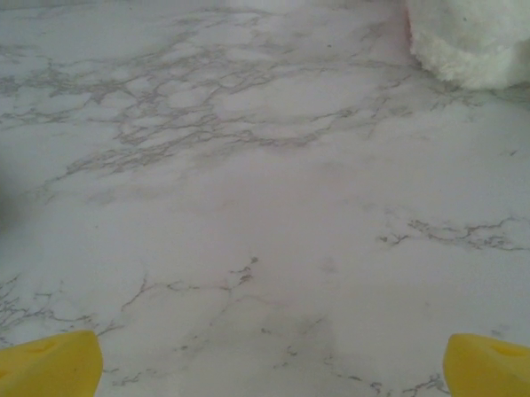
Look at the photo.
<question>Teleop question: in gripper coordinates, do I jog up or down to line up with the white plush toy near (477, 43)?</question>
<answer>up</answer>
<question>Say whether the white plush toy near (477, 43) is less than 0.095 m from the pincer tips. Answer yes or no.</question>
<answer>no</answer>
